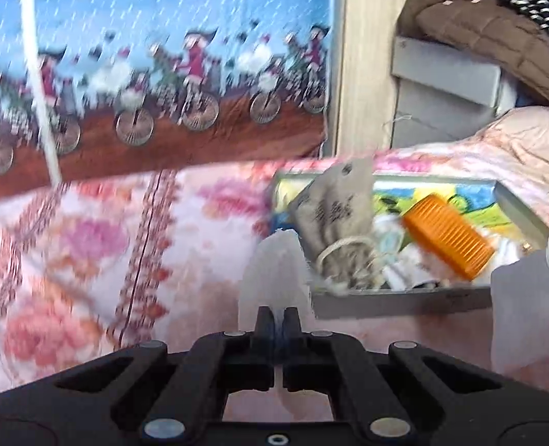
Which of these is closer to the viewer: the point at column 443, row 109 or the point at column 84, row 244?
Closer: the point at column 84, row 244

Which of these is closer to the viewer: the point at column 243, row 97 or the point at column 474, row 36?
Closer: the point at column 474, row 36

Which of these is closer to the viewer: the point at column 443, row 314 or the point at column 303, row 76?
Closer: the point at column 443, row 314

